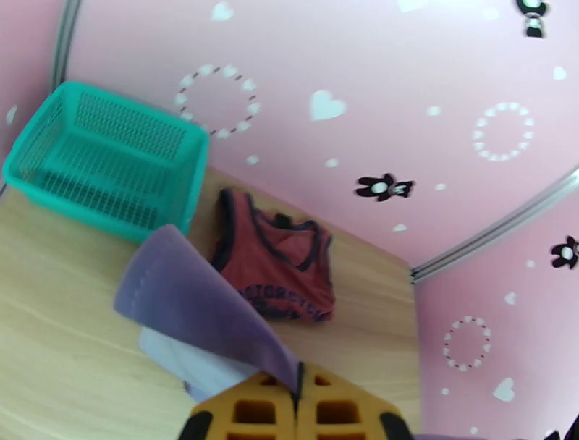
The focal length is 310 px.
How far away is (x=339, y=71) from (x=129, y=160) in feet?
1.44

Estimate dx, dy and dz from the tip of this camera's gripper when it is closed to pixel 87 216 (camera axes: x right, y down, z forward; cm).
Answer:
(-30.6, -6.3, 28.0)

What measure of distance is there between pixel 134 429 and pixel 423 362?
0.85 meters

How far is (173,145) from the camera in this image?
1.847 ft

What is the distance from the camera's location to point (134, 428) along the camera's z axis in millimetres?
332

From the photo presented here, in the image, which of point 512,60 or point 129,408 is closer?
point 129,408

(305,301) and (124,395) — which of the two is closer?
(124,395)

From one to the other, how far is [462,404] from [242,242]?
767 mm

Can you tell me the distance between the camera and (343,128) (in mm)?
580

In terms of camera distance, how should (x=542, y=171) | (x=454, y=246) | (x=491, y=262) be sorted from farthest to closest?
(x=454, y=246)
(x=491, y=262)
(x=542, y=171)

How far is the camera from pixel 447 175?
656 mm

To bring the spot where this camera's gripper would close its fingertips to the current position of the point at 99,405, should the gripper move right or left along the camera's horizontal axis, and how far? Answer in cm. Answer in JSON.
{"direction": "left", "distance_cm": 29.3}

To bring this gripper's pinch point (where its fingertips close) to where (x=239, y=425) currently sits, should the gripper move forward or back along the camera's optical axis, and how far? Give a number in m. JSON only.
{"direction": "back", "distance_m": 0.034}

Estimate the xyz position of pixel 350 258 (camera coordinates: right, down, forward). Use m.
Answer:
(0.155, 0.085, 0.803)

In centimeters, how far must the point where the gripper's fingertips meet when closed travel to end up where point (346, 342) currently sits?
62.2

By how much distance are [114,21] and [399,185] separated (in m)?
0.72

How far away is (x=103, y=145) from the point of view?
1.684 ft

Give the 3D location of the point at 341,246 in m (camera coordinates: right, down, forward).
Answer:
(0.128, 0.051, 0.800)

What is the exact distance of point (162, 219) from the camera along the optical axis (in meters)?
0.53

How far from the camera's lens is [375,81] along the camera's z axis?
49.1 cm

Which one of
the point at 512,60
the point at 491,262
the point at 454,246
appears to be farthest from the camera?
the point at 454,246

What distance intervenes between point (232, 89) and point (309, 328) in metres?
0.50

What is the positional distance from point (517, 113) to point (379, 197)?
413mm

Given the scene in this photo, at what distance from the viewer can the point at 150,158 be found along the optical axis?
22.39 inches

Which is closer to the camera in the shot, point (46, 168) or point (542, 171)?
point (46, 168)

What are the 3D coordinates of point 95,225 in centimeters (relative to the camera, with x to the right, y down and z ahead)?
(-31.4, -0.2, 40.7)

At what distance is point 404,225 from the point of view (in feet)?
2.67
